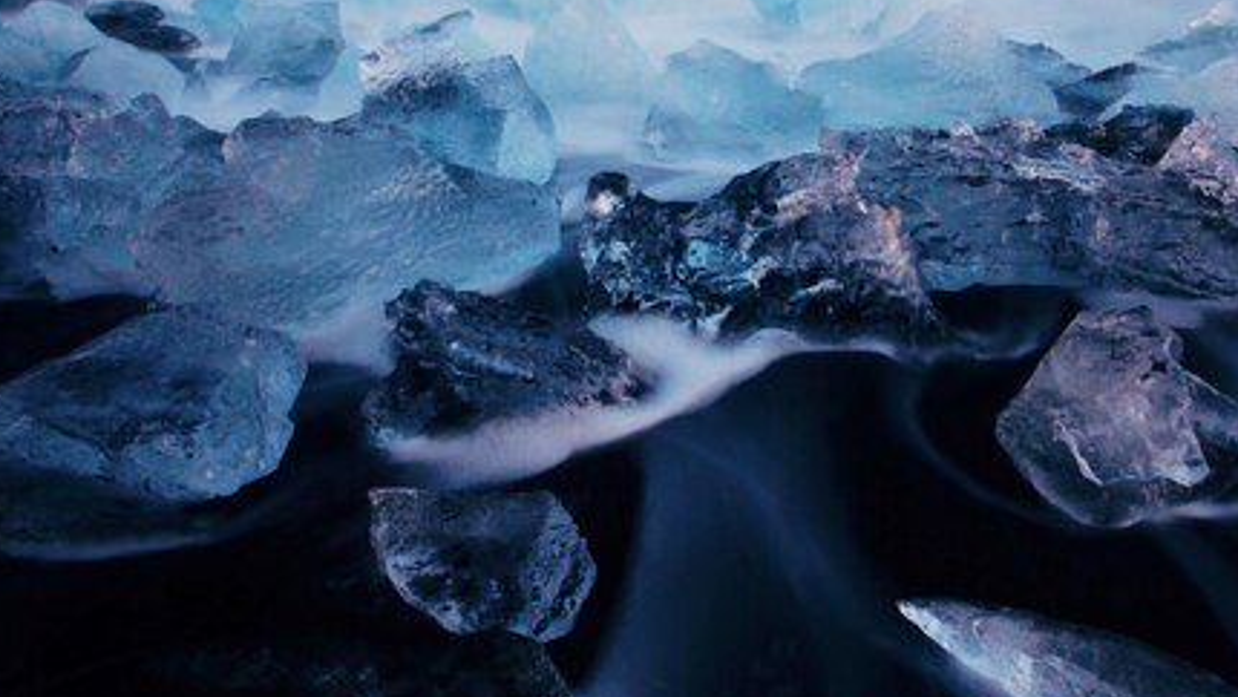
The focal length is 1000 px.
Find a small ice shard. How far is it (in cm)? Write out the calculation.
Pixel: (335, 223)
Edge pixels: (136, 234), (557, 214)
Size in pixels = √((557 - 136)² + (234 - 214)²) = 421 px
True size ≈ 70.0 cm
Distance from the camera = focal length · true size / size in pixels = 1000 · 70.0 / 421 = 166.3 cm
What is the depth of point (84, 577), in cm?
108.8
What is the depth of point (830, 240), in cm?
150.3
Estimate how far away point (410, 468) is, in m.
1.264
